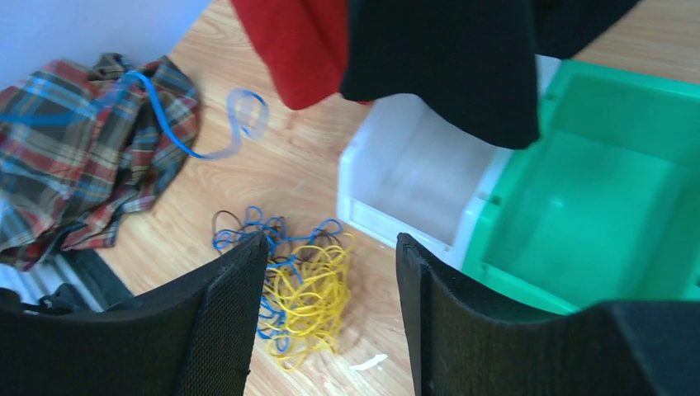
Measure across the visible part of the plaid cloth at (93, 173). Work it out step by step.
Physical size ≈ 23.2 cm
Edge pixels: (93, 68), (93, 247)
Apparent size = 247 − 68 = 179 px
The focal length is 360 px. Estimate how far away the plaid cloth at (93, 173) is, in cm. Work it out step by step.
Depth = focal length × physical size ÷ apparent size = 360 × 23.2 ÷ 179 = 46.7 cm
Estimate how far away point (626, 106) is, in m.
0.254
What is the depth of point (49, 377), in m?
0.043
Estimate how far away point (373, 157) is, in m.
0.323
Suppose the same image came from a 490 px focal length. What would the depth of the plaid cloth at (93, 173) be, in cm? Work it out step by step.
Depth = focal length × physical size ÷ apparent size = 490 × 23.2 ÷ 179 = 63.5 cm
